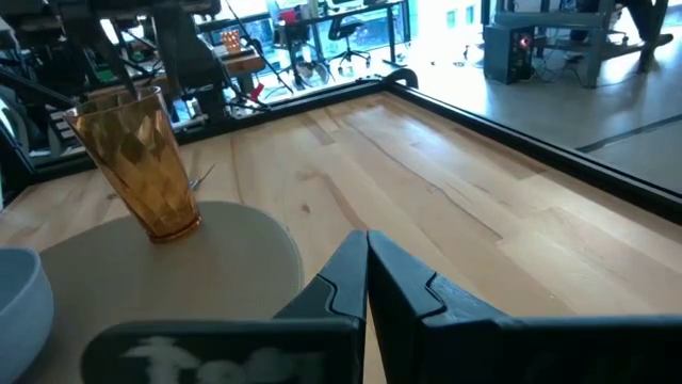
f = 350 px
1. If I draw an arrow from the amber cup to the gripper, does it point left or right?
right
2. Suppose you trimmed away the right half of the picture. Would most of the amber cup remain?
yes
